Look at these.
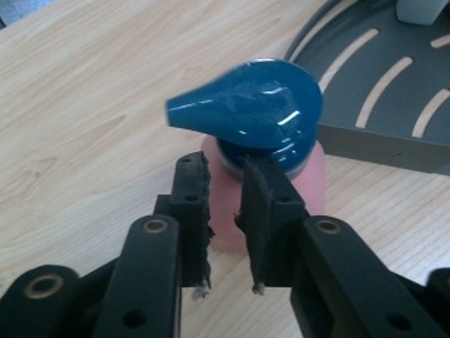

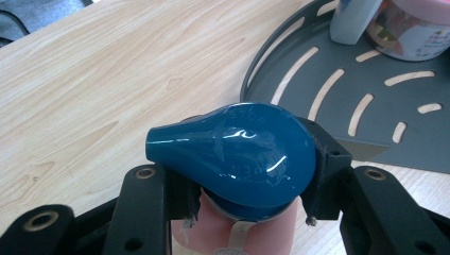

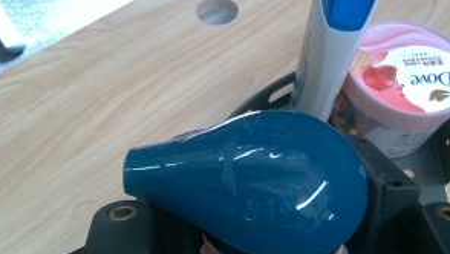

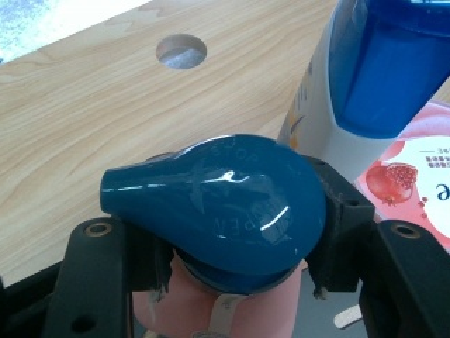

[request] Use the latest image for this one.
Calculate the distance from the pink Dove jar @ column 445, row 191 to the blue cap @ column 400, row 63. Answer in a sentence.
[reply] The segment joining the pink Dove jar @ column 445, row 191 and the blue cap @ column 400, row 63 has a length of 10.9cm.
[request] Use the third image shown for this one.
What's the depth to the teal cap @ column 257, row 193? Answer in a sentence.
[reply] The estimated depth of the teal cap @ column 257, row 193 from the camera is 7.2cm.
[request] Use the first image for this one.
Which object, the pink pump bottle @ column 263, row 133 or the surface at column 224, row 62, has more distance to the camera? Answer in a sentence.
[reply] Of the pair the pink pump bottle @ column 263, row 133 and the surface at column 224, row 62, the one farther out is the surface at column 224, row 62.
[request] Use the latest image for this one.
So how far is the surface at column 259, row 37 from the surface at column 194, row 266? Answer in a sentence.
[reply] The 3D distance between the surface at column 259, row 37 and the surface at column 194, row 266 comes to 28.4cm.
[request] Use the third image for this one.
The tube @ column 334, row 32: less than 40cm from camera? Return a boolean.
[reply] True
